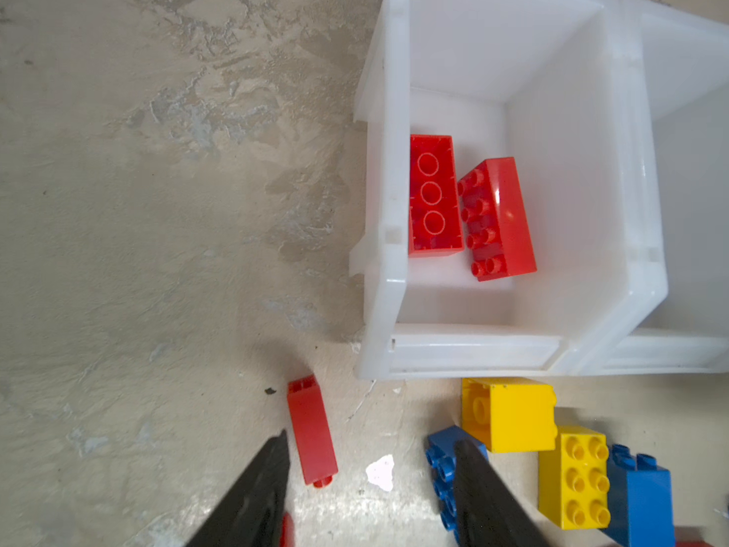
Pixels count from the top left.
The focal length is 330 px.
To reach the blue lego at 639,496, does the slim red lego at 490,191 need to go left or right, judging by the image?
right

If the robot picked up the slim red lego at 490,191 and carried it over to the blue lego at 639,496, would it move up or down in the image?
down

Would advancing the gripper 0.2 metres along its pointing direction carry the fingertips beyond the point level with the slim red lego at 490,191? Reply YES or NO.
YES

would the gripper's fingertips end up short of the blue lego at 639,496 after going 0.039 metres forward? Reply YES or NO.
YES

